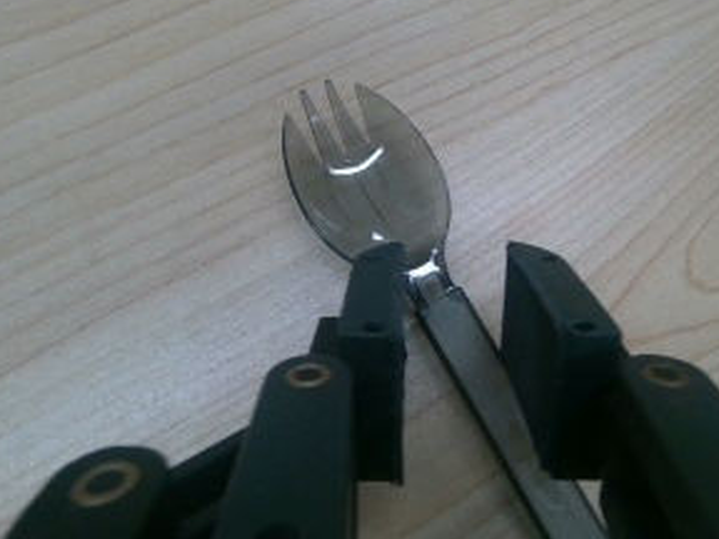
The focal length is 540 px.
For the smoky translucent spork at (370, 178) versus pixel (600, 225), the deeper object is pixel (600, 225).
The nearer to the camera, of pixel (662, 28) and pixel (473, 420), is pixel (473, 420).
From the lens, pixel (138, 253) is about 0.12m away.
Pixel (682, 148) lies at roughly 0.13m from the camera.
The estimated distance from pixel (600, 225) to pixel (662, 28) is 0.07m.
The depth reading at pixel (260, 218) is 0.13m.
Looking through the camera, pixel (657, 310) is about 0.12m away.
